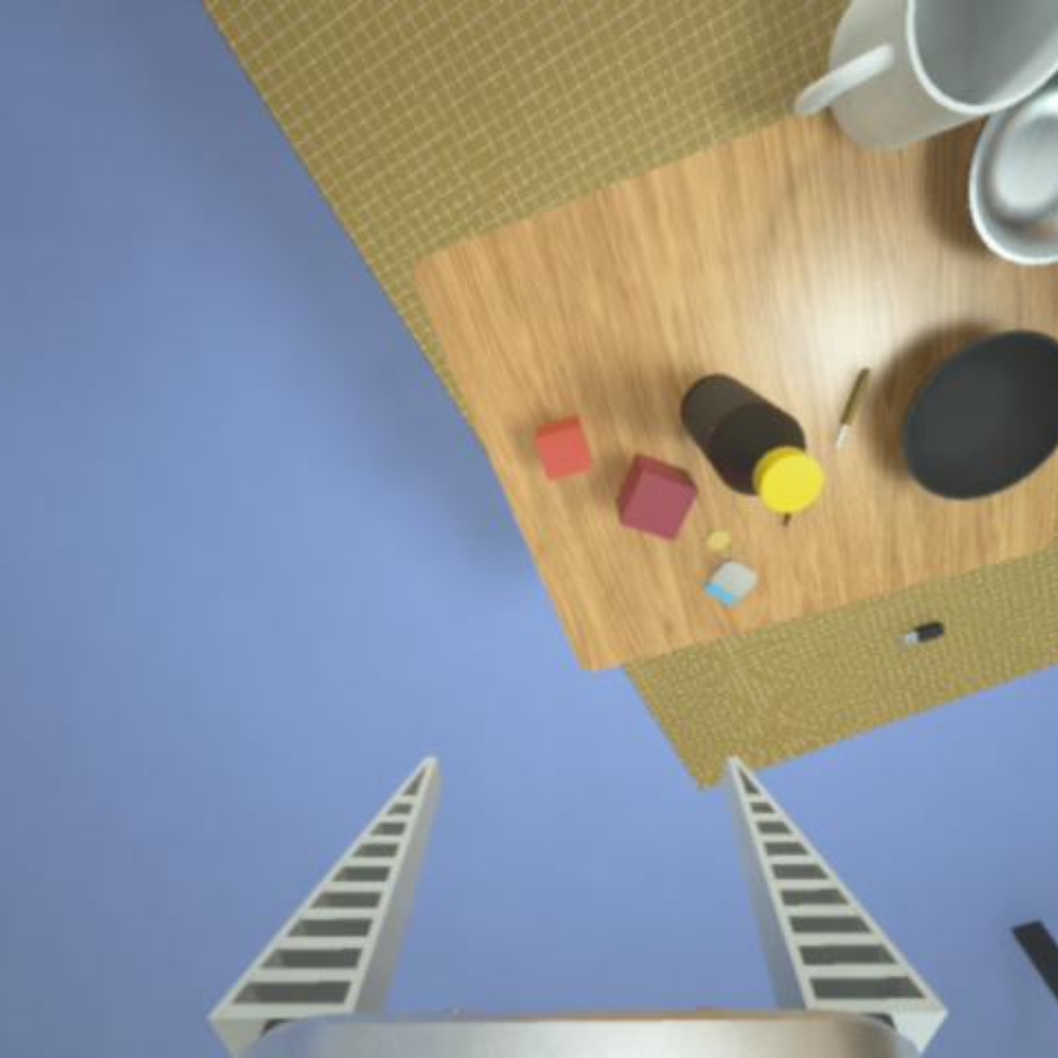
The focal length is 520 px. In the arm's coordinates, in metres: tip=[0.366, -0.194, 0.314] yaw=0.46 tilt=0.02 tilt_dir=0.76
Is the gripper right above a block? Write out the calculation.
Block: pixel (563, 448)
Spot straight below the gripper: (577, 446)
Gap right in the picture ≈ -0.011 m
Gap up in the picture ≈ -0.001 m
Picture right, in the arm's axes = (cos(yaw), sin(yaw)) = (cos(0.46), sin(0.46)) = (0.896, 0.444)
Picture up, in the arm's axes = (-sin(yaw), cos(yaw)) = (-0.444, 0.896)
Move = gap right * picture right + gap up * picture up = -0.011 * (0.896, 0.444) + (-0.001) * (-0.444, 0.896) = (-0.009, -0.006) m
Target = tip + move = (0.366, -0.194) + (-0.009, -0.006) = (0.357, -0.200) m
Distance to move = sqrt((-0.009)^2 + (-0.006)^2) = 0.011 m
Lined up (within 0.02 m)? 0.011 < 0.02, so yes
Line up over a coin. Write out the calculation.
Coin: pixel (719, 538)
Spot straight below the gripper: (577, 446)
Gap right in the picture ≈ 0.121 m
Gap up in the picture ≈ -0.090 m
Picture right, in the arm's axes = (cos(yaw), sin(yaw)) = (cos(0.46), sin(0.46)) = (0.896, 0.444)
Picture up, in the arm's axes = (-sin(yaw), cos(yaw)) = (-0.444, 0.896)
Move = gap right * picture right + gap up * picture up = 0.121 * (0.896, 0.444) + (-0.090) * (-0.444, 0.896) = (0.148, -0.027) m
Target = tip + move = (0.366, -0.194) + (0.148, -0.027) = (0.514, -0.221) m
Distance to move = sqrt(0.148^2 + (-0.027)^2) = 0.150 m
Lined up before moving (within 0.02 m)? 0.150 >= 0.02, so no
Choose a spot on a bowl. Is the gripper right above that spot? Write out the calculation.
Bowl: pixel (990, 415)
Spot straight below the gripper: (577, 446)
Gap right in the picture ≈ 0.317 m
Gap up in the picture ≈ 0.016 m
Picture right, in the arm's axes = (cos(yaw), sin(yaw)) = (cos(0.46), sin(0.46)) = (0.896, 0.444)
Picture up, in the arm's axes = (-sin(yaw), cos(yaw)) = (-0.444, 0.896)
Move = gap right * picture right + gap up * picture up = 0.317 * (0.896, 0.444) + 0.016 * (-0.444, 0.896) = (0.277, 0.155) m
Target = tip + move = (0.366, -0.194) + (0.277, 0.155) = (0.643, -0.039) m
Distance to move = sqrt(0.277^2 + 0.155^2) = 0.317 m
Lined up (within 0.02 m)? 0.317 >= 0.02, so no
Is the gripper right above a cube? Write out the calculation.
Cube: pixel (655, 497)
Spot straight below the gripper: (577, 446)
Gap right in the picture ≈ 0.056 m
Gap up in the picture ≈ -0.035 m
Picture right, in the arm's axes = (cos(yaw), sin(yaw)) = (cos(0.46), sin(0.46)) = (0.896, 0.444)
Picture up, in the arm's axes = (-sin(yaw), cos(yaw)) = (-0.444, 0.896)
Move = gap right * picture right + gap up * picture up = 0.056 * (0.896, 0.444) + (-0.035) * (-0.444, 0.896) = (0.066, -0.006) m
Target = tip + move = (0.366, -0.194) + (0.066, -0.006) = (0.432, -0.200) m
Distance to move = sqrt(0.066^2 + (-0.006)^2) = 0.066 m
Lined up (within 0.02 m)? 0.066 >= 0.02, so no
